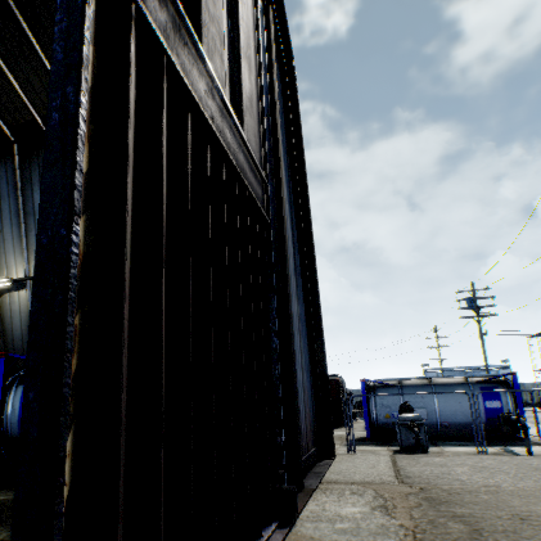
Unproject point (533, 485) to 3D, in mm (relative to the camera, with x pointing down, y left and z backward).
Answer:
(3791, -4567, -7452)

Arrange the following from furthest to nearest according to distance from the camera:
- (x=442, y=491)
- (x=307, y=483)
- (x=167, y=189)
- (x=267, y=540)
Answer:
(x=307, y=483)
(x=442, y=491)
(x=267, y=540)
(x=167, y=189)

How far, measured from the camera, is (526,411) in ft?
169

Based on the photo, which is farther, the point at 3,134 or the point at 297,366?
the point at 3,134

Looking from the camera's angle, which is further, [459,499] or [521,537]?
[459,499]

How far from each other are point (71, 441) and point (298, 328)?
822 cm

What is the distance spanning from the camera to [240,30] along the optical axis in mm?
6578

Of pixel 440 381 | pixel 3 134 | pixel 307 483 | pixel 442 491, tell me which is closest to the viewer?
pixel 442 491

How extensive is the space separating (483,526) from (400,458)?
609 cm

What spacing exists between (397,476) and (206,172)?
294 inches

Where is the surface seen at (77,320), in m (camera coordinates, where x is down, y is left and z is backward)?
(0.26, 1.00, -2.02)

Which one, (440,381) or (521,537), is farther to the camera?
(440,381)

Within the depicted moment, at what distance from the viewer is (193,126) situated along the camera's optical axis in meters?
4.13

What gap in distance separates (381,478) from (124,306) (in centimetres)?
769

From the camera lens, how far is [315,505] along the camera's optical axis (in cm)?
612

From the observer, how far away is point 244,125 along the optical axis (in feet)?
19.8

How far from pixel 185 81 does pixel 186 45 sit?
1.88 feet

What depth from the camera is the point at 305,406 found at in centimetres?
946

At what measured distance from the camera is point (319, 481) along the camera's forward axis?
7749 millimetres

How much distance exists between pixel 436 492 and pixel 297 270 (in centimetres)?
577

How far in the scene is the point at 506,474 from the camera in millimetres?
8421

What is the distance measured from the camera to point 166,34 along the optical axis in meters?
3.58

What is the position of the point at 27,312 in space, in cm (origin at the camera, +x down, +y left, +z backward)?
(151, 877, -1385)
